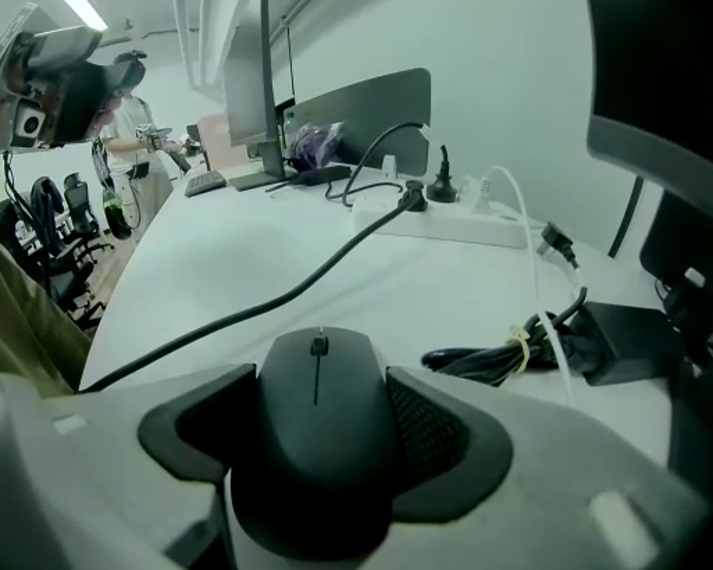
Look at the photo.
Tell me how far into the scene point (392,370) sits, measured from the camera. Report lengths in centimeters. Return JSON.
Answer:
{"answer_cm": 10.8}
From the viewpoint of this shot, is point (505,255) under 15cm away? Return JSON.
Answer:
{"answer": false}
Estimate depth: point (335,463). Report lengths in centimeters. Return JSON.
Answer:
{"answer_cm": 6.8}
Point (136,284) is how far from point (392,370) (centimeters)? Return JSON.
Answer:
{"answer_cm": 28.4}
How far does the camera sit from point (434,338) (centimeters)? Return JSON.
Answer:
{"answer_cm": 13.8}
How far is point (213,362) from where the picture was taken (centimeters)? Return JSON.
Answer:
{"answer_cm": 11.6}
